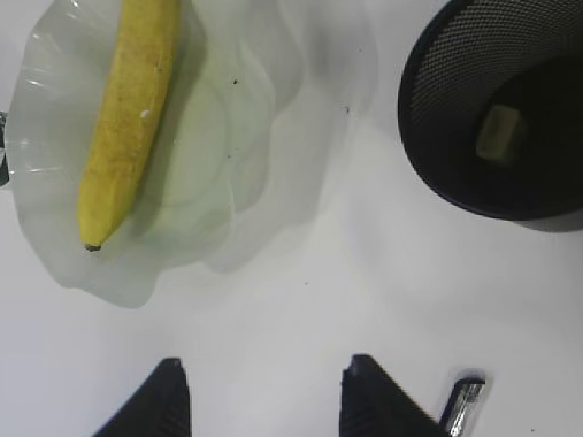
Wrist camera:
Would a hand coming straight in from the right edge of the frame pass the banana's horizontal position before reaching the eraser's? no
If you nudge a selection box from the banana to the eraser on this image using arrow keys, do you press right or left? right
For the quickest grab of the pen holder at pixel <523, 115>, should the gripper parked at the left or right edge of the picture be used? right
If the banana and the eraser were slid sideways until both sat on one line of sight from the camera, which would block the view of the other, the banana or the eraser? the eraser
